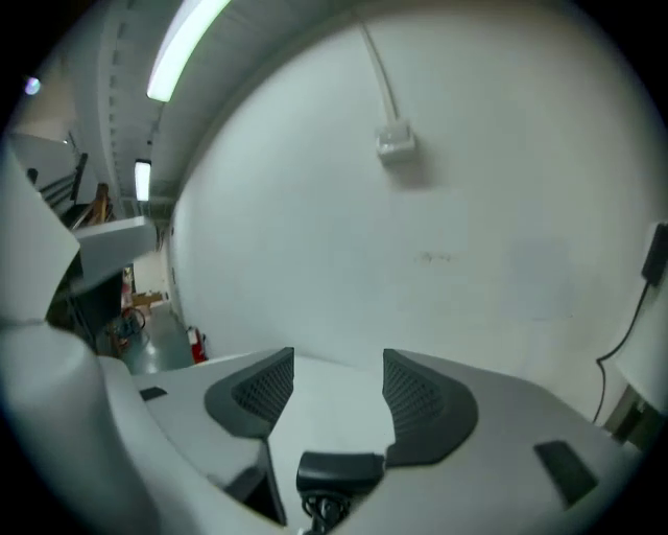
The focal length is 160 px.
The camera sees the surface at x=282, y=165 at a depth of 49.4 cm.
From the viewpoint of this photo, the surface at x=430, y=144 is 25.5 cm away.
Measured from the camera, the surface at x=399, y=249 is 32.4 cm away.
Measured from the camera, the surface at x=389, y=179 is 31.6 cm away.
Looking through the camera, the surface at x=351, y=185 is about 36.7 cm away.
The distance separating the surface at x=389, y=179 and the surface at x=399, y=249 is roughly 15.9 cm.
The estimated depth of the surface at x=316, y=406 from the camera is 29.6 cm.
